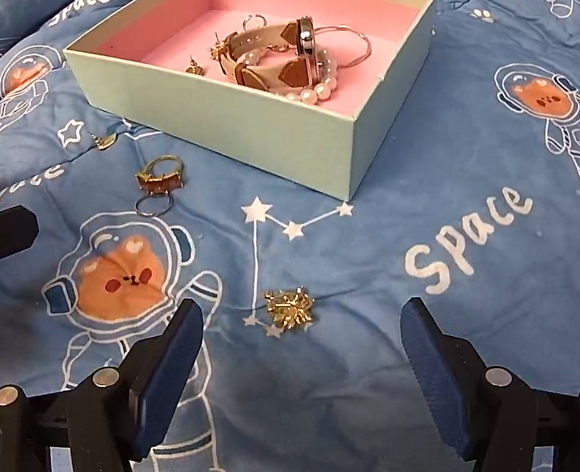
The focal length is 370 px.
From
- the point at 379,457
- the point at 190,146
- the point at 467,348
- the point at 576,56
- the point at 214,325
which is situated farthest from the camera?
the point at 576,56

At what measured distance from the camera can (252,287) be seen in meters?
0.146

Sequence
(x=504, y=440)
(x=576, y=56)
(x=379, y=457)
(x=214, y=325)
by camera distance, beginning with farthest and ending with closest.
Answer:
(x=576, y=56) → (x=214, y=325) → (x=379, y=457) → (x=504, y=440)

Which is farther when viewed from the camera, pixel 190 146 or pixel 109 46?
pixel 109 46

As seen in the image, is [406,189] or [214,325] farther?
[406,189]

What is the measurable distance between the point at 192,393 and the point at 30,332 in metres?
0.084

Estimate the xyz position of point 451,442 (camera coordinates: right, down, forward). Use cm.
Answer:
(3.6, 4.7, 6.8)

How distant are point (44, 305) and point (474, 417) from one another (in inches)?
6.76

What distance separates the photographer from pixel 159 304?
14.3 cm

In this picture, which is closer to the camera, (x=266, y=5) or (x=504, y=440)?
(x=504, y=440)

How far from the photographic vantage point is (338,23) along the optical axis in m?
0.240

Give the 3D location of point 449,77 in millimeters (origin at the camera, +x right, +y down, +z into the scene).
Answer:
(102, -100, 204)

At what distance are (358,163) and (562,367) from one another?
12.2 cm

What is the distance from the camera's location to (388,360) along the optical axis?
12.5 cm

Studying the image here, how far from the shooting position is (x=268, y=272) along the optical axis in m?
0.149

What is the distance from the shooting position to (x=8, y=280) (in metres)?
0.149

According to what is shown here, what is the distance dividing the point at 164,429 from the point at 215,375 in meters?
0.050

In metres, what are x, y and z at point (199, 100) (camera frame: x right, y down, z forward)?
(-0.042, -0.061, 0.157)

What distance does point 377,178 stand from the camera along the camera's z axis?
16.8 centimetres

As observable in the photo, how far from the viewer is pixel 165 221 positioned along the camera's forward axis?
166 mm

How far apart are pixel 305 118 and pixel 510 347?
0.118 metres

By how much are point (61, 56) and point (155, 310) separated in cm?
26.0

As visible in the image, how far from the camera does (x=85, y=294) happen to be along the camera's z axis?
0.146 m
